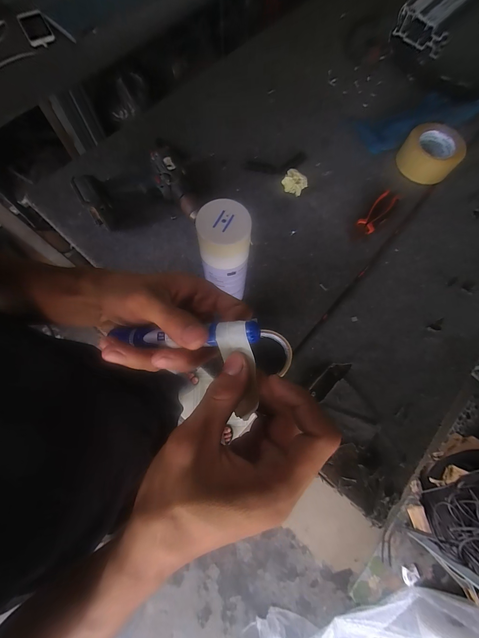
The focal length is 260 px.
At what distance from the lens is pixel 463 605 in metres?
1.042

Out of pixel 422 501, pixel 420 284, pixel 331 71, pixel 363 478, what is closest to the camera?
pixel 363 478

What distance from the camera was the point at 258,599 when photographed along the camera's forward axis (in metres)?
1.157

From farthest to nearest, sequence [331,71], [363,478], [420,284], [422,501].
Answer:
[422,501], [331,71], [420,284], [363,478]

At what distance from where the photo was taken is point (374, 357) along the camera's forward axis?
17.88 inches

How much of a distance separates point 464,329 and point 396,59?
28.12 inches

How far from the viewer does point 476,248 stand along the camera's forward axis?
1.733ft

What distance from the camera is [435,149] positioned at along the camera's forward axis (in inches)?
22.05

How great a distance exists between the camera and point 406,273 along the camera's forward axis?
0.501 m

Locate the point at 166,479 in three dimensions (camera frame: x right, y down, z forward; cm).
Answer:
(-4.1, 8.9, 14.4)

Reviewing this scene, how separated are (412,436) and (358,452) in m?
0.094

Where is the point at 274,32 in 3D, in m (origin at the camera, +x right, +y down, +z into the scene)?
(0.093, -0.759, 0.690)

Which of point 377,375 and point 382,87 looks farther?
point 382,87

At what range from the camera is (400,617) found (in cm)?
103.9

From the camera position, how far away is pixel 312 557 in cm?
118.8

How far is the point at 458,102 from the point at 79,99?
1118mm

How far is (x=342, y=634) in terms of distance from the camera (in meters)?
1.066

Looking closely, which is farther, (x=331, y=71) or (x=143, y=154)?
(x=331, y=71)

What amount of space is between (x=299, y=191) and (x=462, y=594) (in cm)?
173.8

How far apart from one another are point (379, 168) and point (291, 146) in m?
0.195

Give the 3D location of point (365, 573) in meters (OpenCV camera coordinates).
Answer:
(0.579, 1.166, 1.194)

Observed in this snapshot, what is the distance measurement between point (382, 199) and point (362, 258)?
13.7 centimetres

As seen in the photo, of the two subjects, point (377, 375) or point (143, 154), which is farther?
point (143, 154)
